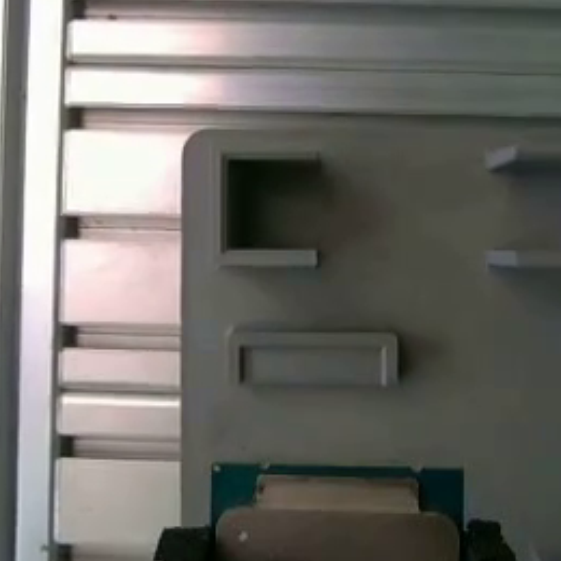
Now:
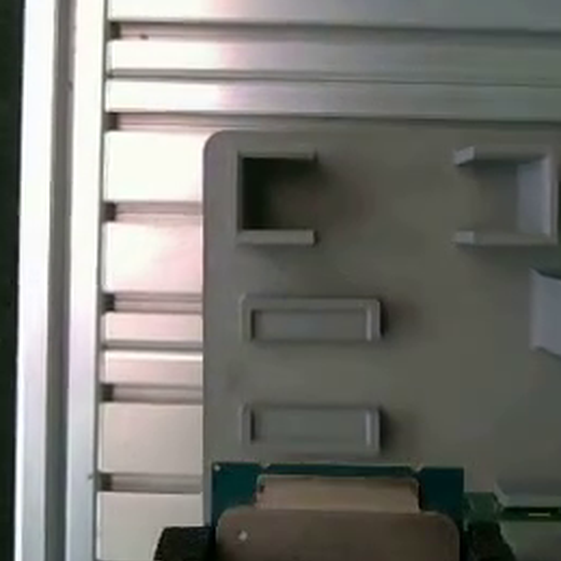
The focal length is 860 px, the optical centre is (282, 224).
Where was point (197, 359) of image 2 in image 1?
[174, 404]
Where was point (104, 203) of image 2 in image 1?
[64, 217]
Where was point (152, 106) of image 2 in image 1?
[122, 100]
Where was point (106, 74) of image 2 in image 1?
[67, 61]
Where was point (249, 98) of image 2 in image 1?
[238, 90]
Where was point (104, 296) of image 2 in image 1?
[63, 328]
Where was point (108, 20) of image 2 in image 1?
out of view
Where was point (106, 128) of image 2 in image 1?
[67, 126]
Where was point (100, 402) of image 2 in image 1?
[57, 457]
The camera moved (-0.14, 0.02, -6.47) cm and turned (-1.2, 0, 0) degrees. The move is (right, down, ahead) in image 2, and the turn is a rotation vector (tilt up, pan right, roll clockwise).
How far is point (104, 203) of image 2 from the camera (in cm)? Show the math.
In image 1: (64, 217)
Lens distortion: small
With the camera's turn undone = (64, 217) rotated by (1.2, 0, 0) degrees = (64, 199)
Parallax in x = 64 - 104 = -40 px
Pixels from centre = 64 - 282 = -218 px
Depth = (focal length × move right - pixels from centre × move ahead) / parallax = (860 × (-0.14) - (-218) × (-6.47)) / (-40) = (-120.4 - 1410.46) / (-40) = -1530.86 / (-40) = 38.3 cm
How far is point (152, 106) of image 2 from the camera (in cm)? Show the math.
In image 1: (122, 100)
Lens distortion: small
With the camera's turn undone = (122, 100) rotated by (1.2, 0, 0) degrees = (121, 82)
Parallax in x = 121 - 152 = -31 px
Pixels from centre = 121 - 282 = -161 px
Depth = (focal length × move right - pixels from centre × move ahead) / parallax = (860 × (-0.14) - (-161) × (-6.47)) / (-31) = (-120.4 - 1041.67) / (-31) = -1162.07 / (-31) = 37.5 cm
